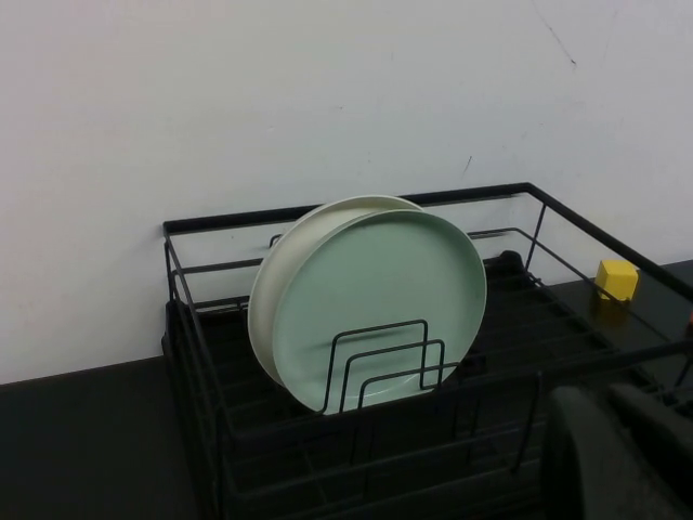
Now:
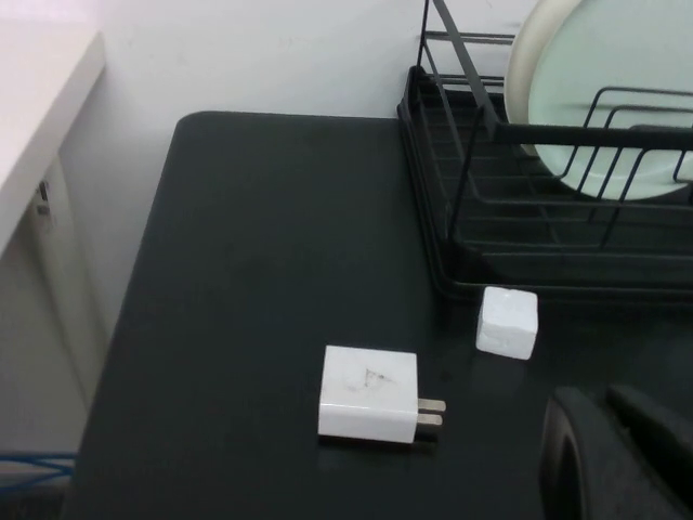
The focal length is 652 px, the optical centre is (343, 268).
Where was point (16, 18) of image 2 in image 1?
out of view
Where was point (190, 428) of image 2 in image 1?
out of view
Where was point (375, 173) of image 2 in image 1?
[143, 435]
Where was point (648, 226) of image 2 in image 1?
[407, 441]
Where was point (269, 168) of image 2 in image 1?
[23, 459]
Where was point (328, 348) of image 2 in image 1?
out of view
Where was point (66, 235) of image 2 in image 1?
out of view
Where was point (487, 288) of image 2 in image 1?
out of view
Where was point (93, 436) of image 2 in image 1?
out of view
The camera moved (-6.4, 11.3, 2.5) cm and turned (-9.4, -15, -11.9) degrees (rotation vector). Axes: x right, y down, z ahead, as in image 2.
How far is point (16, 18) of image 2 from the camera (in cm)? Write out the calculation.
In image 1: out of view, so can't triangulate
Estimated depth: about 68.1 cm
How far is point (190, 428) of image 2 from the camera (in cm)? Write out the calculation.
In image 1: out of view, so can't triangulate
Estimated depth: about 37.5 cm
